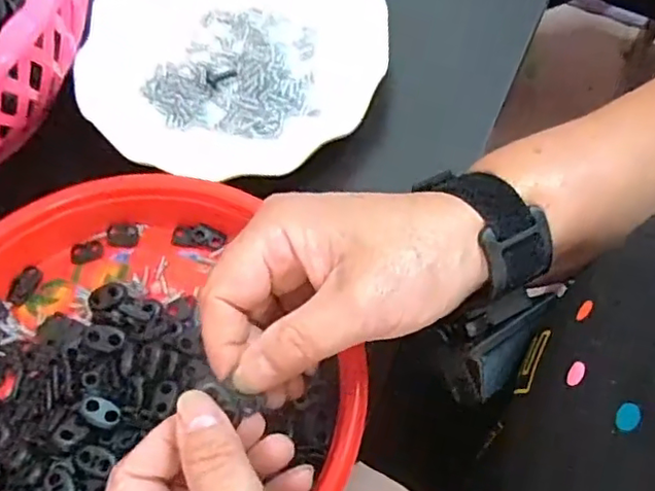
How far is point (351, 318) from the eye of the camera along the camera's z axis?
22.9 cm

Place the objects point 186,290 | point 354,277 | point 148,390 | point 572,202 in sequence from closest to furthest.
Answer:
point 354,277 → point 572,202 → point 148,390 → point 186,290

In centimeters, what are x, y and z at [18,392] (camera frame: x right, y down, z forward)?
(-16.4, 8.2, 34.5)

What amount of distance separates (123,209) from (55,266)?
52 mm

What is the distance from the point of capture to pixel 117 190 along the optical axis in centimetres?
37.6

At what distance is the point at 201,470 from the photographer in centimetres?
20.8

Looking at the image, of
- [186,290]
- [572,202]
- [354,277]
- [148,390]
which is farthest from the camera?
[186,290]

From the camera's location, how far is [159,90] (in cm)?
42.3

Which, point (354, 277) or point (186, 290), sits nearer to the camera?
point (354, 277)

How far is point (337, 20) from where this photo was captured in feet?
1.409

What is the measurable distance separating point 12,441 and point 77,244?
0.118 meters

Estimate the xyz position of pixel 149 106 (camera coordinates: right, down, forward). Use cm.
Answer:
(-10.7, -8.1, 42.0)

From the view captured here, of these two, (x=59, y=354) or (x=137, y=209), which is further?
(x=137, y=209)

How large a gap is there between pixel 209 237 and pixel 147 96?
0.346 ft

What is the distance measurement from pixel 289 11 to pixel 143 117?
0.119 metres

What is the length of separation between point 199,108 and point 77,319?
14.9 centimetres

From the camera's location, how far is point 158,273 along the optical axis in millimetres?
367

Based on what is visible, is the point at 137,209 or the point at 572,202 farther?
the point at 137,209

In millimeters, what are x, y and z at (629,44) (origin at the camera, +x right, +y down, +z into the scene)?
(627, -404, 1315)

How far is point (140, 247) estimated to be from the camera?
0.379 m

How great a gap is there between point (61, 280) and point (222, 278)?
0.563 feet

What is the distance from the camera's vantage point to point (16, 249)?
378 mm

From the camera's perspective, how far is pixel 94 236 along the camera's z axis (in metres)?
0.386
